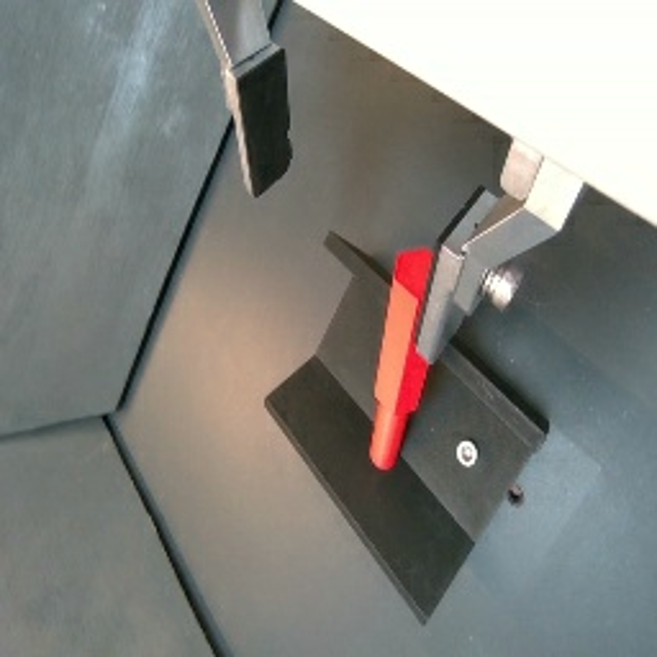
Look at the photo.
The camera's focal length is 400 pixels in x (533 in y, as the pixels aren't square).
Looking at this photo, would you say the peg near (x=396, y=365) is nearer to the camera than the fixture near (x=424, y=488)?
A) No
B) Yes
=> B
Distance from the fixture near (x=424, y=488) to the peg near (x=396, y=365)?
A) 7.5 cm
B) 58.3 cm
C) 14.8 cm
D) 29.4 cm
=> A
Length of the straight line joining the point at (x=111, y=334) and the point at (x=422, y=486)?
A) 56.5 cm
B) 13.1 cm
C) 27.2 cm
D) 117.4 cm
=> C
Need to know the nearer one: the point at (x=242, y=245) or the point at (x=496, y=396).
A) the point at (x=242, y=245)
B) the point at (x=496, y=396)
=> B
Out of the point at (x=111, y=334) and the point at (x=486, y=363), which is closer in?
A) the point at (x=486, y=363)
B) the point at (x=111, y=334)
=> A
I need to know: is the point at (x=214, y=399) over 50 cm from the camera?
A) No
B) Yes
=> A
